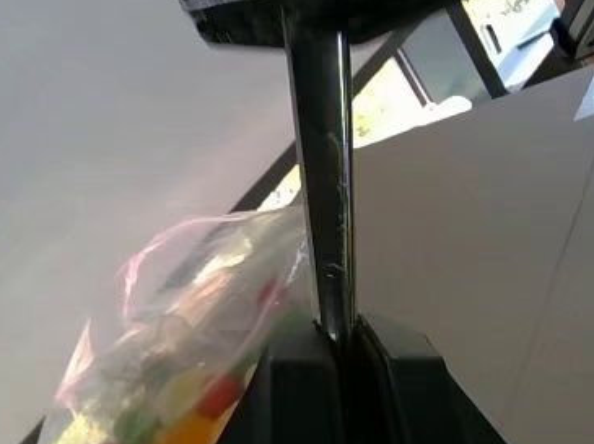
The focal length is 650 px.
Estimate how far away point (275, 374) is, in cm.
7.4
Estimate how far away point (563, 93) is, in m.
0.567
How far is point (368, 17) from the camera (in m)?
0.077
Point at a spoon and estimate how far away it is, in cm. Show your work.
Location: (319, 163)
Edge pixels: (316, 33), (350, 340)
Apparent size = sqrt((350 - 316)^2 + (340 - 33)^2) = 309 px
True size: about 4.0 cm
Depth = focal length * true size / apparent size = 650 * 4.0 / 309 = 8.4 cm
